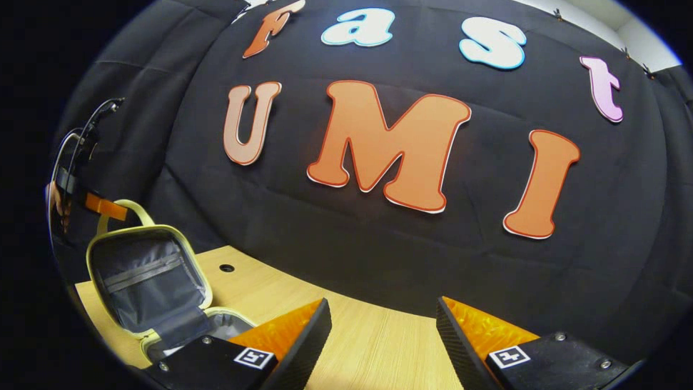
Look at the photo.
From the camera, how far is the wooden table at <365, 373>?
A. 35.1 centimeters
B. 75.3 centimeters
A
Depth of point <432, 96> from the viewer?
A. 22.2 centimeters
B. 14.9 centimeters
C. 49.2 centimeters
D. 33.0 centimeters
C
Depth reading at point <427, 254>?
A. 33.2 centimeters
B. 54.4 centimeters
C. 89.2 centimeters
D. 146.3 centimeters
B
